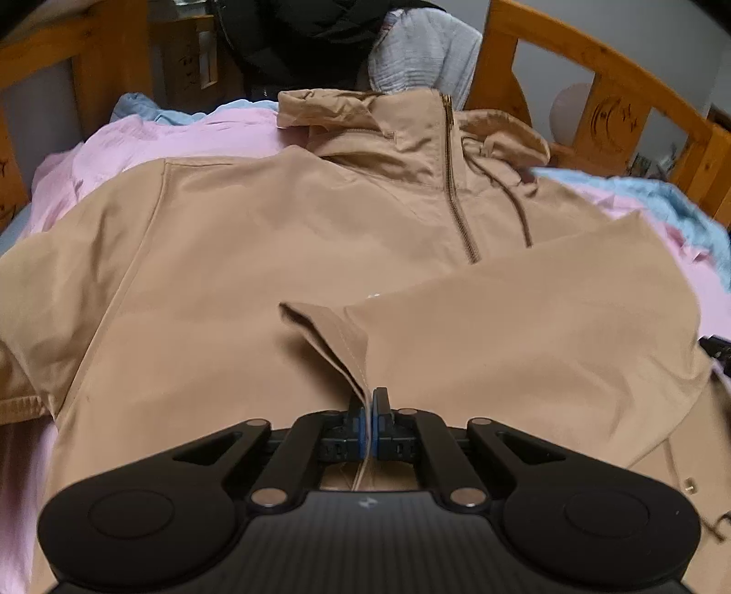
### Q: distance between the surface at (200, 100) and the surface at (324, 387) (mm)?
roughly 781 mm

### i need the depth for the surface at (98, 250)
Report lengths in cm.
roughly 13.9 cm

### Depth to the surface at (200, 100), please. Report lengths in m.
roughly 0.598 m

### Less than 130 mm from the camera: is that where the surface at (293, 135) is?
no

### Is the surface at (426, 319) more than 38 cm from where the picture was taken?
no

